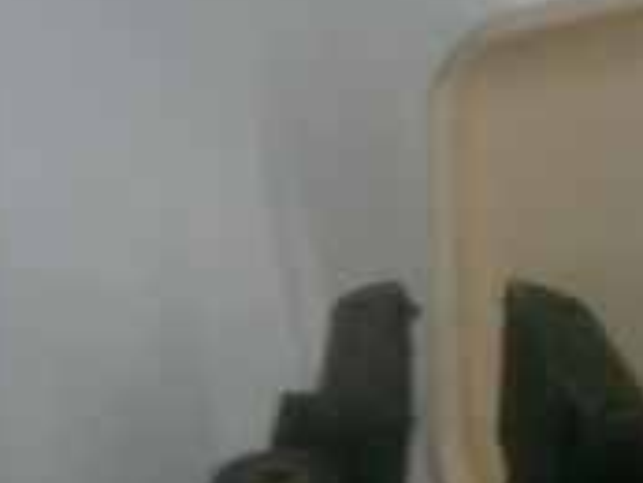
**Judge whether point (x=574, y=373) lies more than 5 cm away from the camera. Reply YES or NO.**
YES

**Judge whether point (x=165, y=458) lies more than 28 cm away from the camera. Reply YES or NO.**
NO

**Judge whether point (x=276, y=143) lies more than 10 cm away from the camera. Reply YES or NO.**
YES

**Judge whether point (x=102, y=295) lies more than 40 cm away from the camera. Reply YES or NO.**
NO

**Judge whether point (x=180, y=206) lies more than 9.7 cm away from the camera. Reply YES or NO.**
YES

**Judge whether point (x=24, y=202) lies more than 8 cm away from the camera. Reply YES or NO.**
YES

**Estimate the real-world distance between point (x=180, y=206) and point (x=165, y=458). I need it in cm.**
5

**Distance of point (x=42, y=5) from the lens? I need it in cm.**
19

